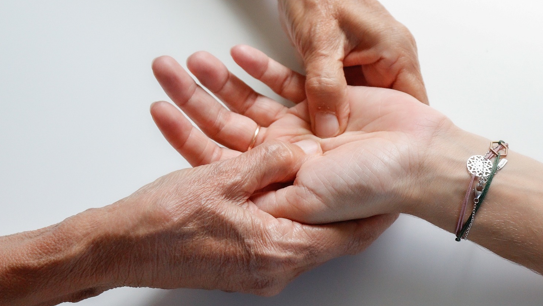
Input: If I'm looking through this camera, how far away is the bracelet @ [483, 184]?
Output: about 31.6 centimetres
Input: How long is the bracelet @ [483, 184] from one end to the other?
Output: about 6.2 centimetres
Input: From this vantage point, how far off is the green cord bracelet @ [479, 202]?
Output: about 31.5 centimetres
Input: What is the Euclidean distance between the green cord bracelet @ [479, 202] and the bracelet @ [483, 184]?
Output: about 1.1 centimetres
